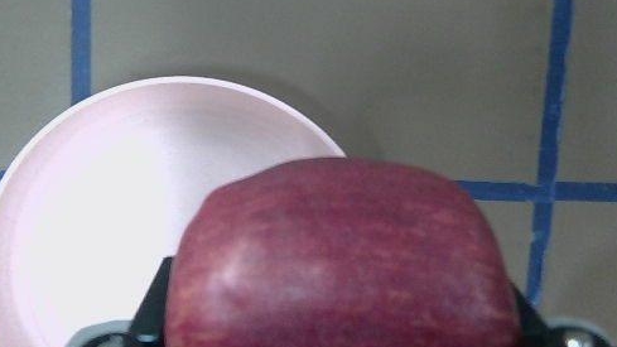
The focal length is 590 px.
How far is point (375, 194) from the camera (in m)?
0.12
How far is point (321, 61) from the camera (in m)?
0.30
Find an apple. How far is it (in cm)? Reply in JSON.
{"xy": [341, 307], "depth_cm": 10.2}
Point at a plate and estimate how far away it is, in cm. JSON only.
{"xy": [100, 197], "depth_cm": 29.8}
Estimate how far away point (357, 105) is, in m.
0.30
